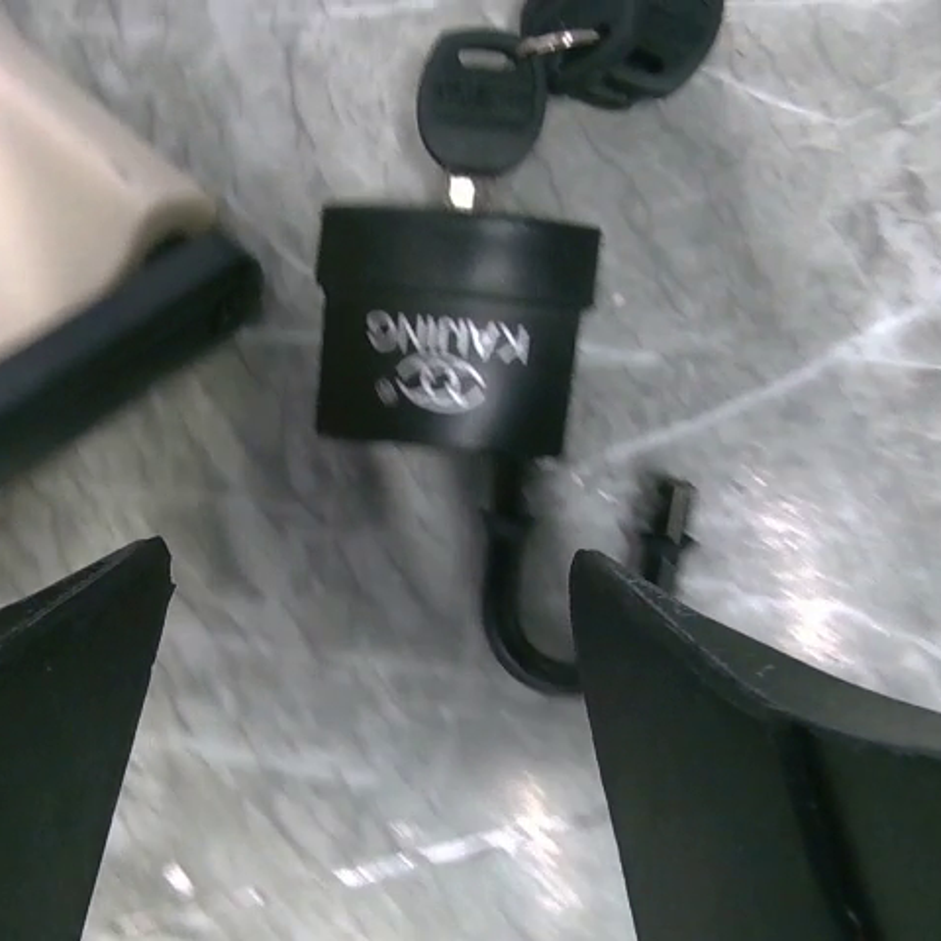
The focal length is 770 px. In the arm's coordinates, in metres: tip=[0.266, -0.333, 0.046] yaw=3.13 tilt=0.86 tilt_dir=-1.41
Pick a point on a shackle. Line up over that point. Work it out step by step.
Shackle: at (514, 587)
Going straight down, the gripper lands at: (403, 545)
Offset right in the image: about 0.027 m
Offset up in the image: about -0.008 m
Image right, in the arm's axes = (cos(yaw), sin(yaw)) = (cos(3.13), sin(3.13)) = (-1.000, 0.012)
Image up, in the arm's axes = (-sin(yaw), cos(yaw)) = (-0.012, -1.000)
Move = offset right * image right + offset up * image up = 0.027 * (-1.000, 0.012) + (-0.008) * (-0.012, -1.000) = (-0.027, 0.008) m
Target = tip + move = (0.266, -0.333) + (-0.027, 0.008) = (0.239, -0.325) m
Distance to move = sqrt((-0.027)^2 + 0.008^2) = 0.028 m
Lined up before the move (within 0.02 m)? 0.028 >= 0.02, so no
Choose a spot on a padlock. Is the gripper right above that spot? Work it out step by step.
Padlock: at (449, 324)
Going straight down, the gripper lands at: (403, 545)
Offset right in the image: about 0.014 m
Offset up in the image: about 0.047 m
Image right, in the arm's axes = (cos(yaw), sin(yaw)) = (cos(3.13), sin(3.13)) = (-1.000, 0.012)
Image up, in the arm's axes = (-sin(yaw), cos(yaw)) = (-0.012, -1.000)
Move = offset right * image right + offset up * image up = 0.014 * (-1.000, 0.012) + 0.047 * (-0.012, -1.000) = (-0.015, -0.047) m
Target = tip + move = (0.266, -0.333) + (-0.015, -0.047) = (0.251, -0.380) m
Distance to move = sqrt((-0.015)^2 + (-0.047)^2) = 0.049 m
Lined up (within 0.02 m)? 0.049 >= 0.02, so no
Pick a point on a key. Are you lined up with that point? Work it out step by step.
Key: at (479, 106)
Going straight down, the gripper lands at: (403, 545)
Offset right in the image: about 0.019 m
Offset up in the image: about 0.092 m
Image right, in the arm's axes = (cos(yaw), sin(yaw)) = (cos(3.13), sin(3.13)) = (-1.000, 0.012)
Image up, in the arm's axes = (-sin(yaw), cos(yaw)) = (-0.012, -1.000)
Move = offset right * image right + offset up * image up = 0.019 * (-1.000, 0.012) + 0.092 * (-0.012, -1.000) = (-0.020, -0.092) m
Target = tip + move = (0.266, -0.333) + (-0.020, -0.092) = (0.246, -0.425) m
Distance to move = sqrt((-0.020)^2 + (-0.092)^2) = 0.094 m
Lined up (within 0.02 m)? 0.094 >= 0.02, so no
